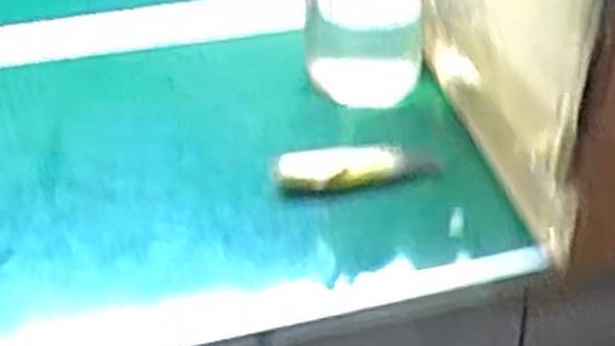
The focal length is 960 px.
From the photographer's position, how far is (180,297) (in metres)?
0.585

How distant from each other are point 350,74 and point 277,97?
2.43 inches

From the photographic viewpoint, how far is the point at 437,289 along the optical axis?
22.13 inches

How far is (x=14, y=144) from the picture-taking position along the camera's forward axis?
694 millimetres

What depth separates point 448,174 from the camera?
2.052 feet

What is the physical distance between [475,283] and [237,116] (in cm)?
23.3

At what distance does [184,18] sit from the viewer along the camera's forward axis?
849 millimetres

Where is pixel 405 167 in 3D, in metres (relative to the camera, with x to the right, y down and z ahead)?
(0.064, -0.003, 0.629)

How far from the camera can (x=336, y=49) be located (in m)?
0.761

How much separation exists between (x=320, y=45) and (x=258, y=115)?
10.2cm

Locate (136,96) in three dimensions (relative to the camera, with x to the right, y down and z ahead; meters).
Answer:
(-0.132, -0.059, 0.750)

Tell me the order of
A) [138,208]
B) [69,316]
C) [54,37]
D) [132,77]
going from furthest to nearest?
[54,37]
[132,77]
[138,208]
[69,316]

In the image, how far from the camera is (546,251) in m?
0.557

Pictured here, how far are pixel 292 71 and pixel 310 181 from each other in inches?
6.44

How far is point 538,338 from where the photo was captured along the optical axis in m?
0.649

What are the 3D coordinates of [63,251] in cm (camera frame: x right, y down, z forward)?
(-14.9, 4.8, 59.9)

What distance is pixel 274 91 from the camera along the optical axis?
738 mm

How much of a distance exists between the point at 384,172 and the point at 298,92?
13.0 centimetres

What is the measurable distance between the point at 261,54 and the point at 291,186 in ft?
0.679

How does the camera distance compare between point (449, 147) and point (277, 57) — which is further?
point (277, 57)

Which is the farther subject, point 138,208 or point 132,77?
point 132,77

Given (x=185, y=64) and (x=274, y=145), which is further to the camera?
(x=185, y=64)

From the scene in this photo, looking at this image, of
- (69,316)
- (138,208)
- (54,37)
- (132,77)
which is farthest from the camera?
(54,37)
